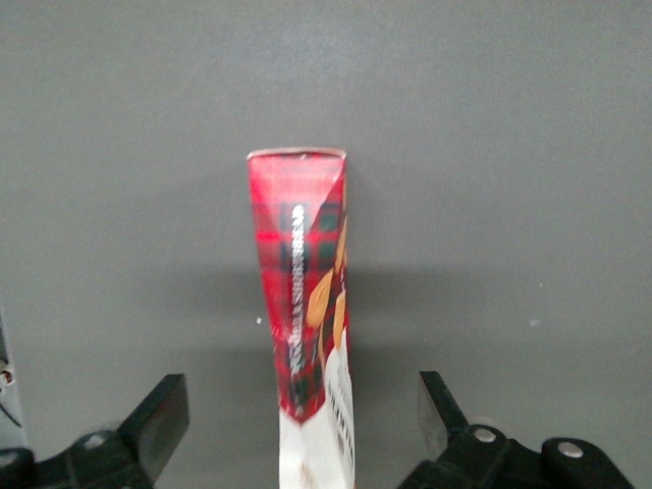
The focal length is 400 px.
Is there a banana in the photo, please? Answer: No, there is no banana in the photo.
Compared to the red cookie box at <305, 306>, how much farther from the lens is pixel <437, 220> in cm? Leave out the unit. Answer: 10.1
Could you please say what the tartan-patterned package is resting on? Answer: The tartan-patterned package is on a plain grey surface.
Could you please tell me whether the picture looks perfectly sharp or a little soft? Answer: The picture looks a little soft and slightly blurry.
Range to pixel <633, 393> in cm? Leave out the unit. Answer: 31.2
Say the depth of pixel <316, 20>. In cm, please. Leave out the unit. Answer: 24.7
